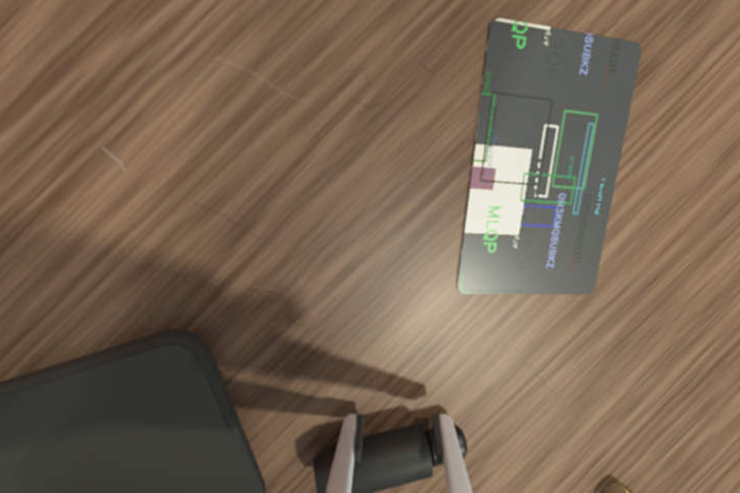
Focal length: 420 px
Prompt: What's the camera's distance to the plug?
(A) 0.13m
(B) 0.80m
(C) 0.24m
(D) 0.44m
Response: A

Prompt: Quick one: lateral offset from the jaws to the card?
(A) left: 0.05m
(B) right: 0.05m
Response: B

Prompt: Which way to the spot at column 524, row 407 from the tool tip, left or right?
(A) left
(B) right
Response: B

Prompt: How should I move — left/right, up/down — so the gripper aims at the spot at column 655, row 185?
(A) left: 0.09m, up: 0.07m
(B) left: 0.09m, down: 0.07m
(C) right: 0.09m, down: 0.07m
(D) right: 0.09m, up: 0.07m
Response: D

